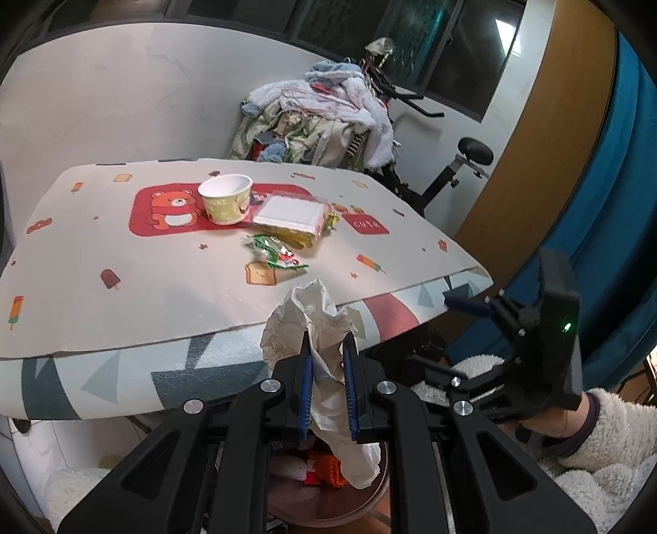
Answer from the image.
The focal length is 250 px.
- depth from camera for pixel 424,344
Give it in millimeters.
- ~997 mm
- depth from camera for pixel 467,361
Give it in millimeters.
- ~355 mm
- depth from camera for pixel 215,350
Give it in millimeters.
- ~224 mm
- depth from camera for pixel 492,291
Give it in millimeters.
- ~854 mm
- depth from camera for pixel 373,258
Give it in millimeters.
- ~433 mm
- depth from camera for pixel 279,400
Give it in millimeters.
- ~72 mm
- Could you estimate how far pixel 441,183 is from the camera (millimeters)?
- ~1159 mm
